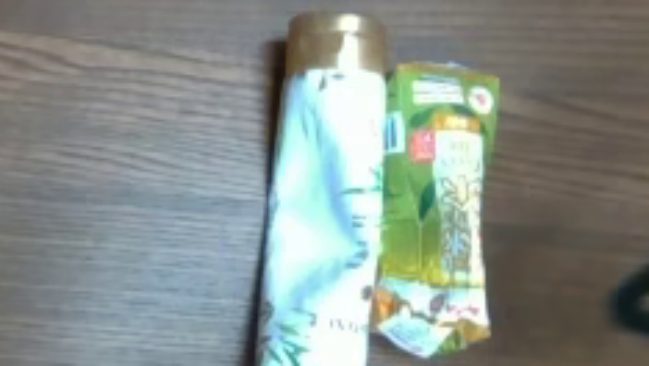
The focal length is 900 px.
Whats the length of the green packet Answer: 0.14 m
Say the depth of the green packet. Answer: 0.42 m
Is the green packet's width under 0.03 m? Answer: No
